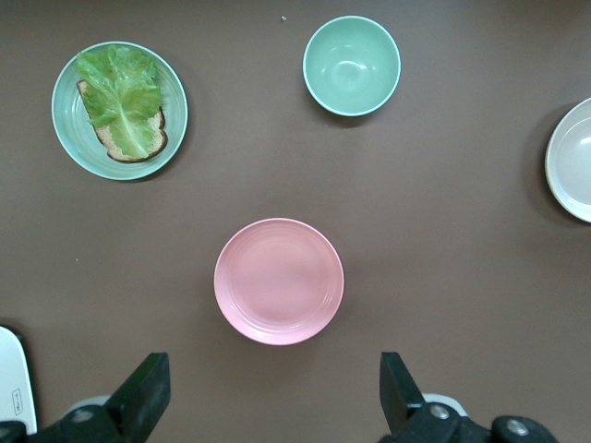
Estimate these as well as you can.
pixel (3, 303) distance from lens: 569 mm
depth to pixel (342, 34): 512 mm
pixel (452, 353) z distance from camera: 579 mm
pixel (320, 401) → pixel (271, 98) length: 492 mm
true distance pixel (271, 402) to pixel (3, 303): 461 mm
